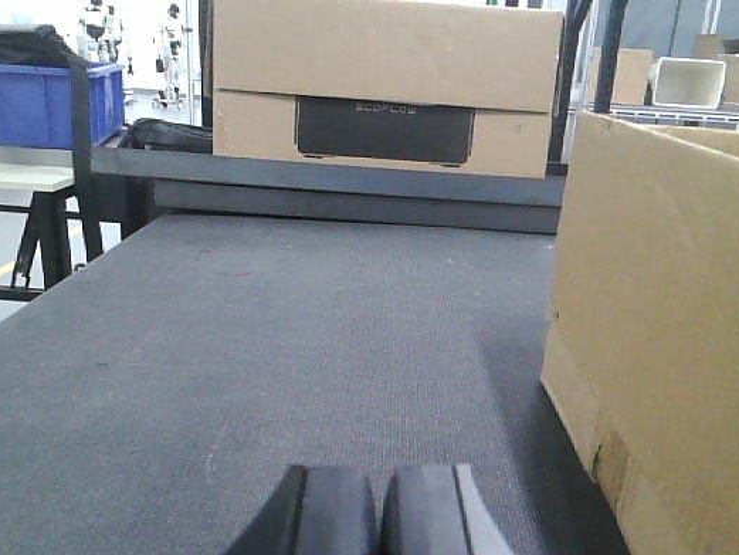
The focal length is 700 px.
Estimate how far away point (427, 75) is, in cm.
108.1
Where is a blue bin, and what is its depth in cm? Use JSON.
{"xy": [24, 100], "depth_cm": 137.4}
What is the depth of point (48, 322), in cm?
62.3
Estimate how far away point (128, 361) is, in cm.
55.3
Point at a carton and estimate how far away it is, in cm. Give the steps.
Position in the image: (380, 84)
Opposite edges: (214, 71), (554, 95)
Span in the image = sqrt((554 - 214)^2 + (95 - 71)^2) = 341 px
Real span: about 52.2 cm
Depth = focal length * real span / span in the image = 700 * 52.2 / 341 = 107.2 cm
